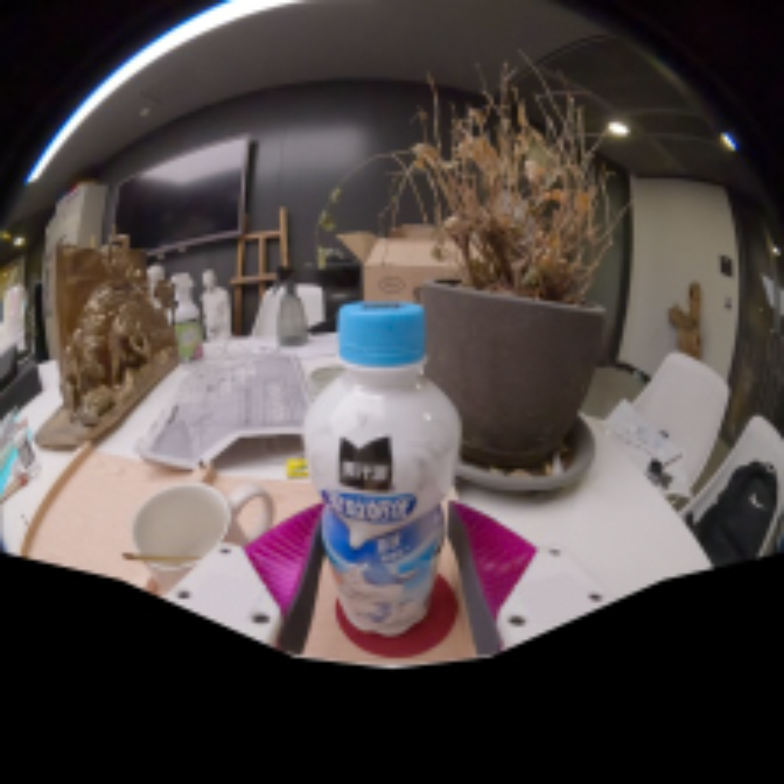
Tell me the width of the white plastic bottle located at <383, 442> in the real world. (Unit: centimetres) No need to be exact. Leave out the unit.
5
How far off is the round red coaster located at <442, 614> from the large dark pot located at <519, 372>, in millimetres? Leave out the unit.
215
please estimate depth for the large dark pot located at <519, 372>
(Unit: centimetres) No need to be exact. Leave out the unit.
26
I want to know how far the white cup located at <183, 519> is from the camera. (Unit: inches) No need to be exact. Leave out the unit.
7
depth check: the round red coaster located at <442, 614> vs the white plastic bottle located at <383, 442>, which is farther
round red coaster
